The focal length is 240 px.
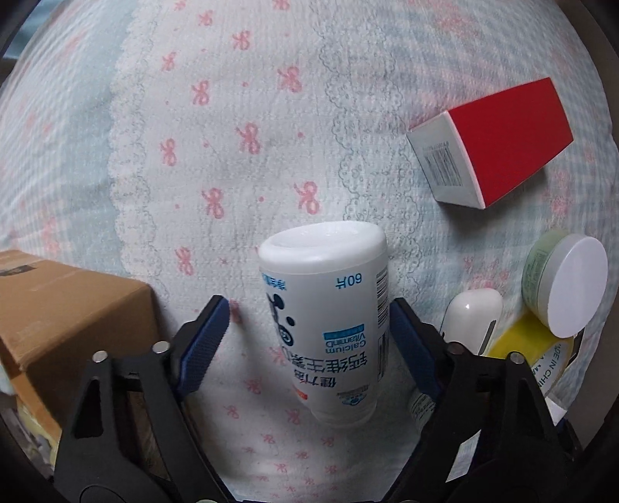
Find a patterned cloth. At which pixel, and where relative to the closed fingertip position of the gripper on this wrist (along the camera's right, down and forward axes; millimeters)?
(240, 163), offset (-33, -71, -22)

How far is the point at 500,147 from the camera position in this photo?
6.8 centimetres

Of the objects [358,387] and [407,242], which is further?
[407,242]

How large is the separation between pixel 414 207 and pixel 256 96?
96 millimetres

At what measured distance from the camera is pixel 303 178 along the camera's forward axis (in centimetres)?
11.0

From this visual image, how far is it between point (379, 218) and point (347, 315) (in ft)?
0.172

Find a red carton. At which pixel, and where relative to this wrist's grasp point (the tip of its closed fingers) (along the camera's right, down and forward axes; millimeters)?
(491, 143), offset (73, -72, -62)

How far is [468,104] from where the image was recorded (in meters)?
0.066

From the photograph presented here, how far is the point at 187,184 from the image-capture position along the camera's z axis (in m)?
0.111

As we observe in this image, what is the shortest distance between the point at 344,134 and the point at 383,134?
0.019m

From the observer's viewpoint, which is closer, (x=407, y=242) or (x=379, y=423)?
(x=407, y=242)

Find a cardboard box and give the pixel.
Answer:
(74,313)

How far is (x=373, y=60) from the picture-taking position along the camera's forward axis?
9.5 centimetres

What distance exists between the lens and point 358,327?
8.3 centimetres

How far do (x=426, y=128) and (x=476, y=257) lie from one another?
81mm

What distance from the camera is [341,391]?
89 mm

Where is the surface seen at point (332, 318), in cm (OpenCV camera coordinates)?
(0.8, 2.8, 8.0)

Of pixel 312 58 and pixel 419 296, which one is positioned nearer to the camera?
pixel 312 58

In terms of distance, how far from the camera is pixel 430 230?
0.113 m

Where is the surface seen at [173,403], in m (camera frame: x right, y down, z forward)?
(-0.038, 0.046, 0.046)

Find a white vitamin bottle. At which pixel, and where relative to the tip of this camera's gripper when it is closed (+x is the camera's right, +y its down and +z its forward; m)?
(325, 325), offset (0.006, -0.004, -0.050)
